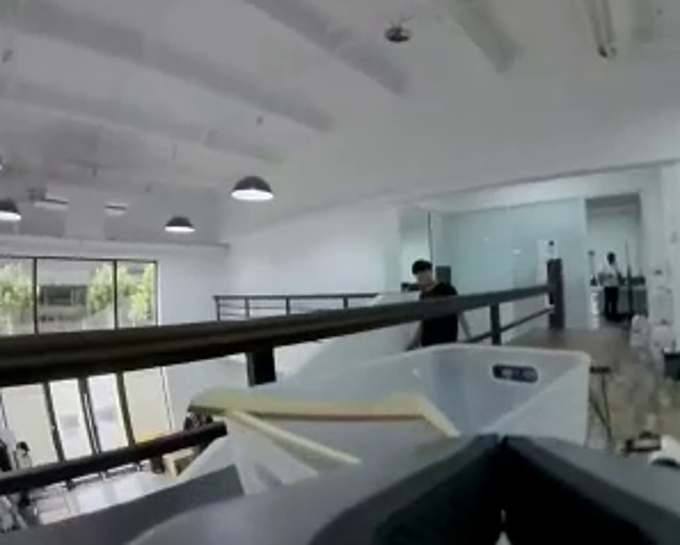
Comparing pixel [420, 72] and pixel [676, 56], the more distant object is pixel [420, 72].
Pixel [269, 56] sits 12.7ft from the camera.
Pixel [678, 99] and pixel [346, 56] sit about 11.8ft from each other.
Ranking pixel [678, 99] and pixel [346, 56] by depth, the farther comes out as pixel [346, 56].
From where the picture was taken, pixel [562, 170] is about 9.7ft away.
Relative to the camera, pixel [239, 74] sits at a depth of 13.7ft.
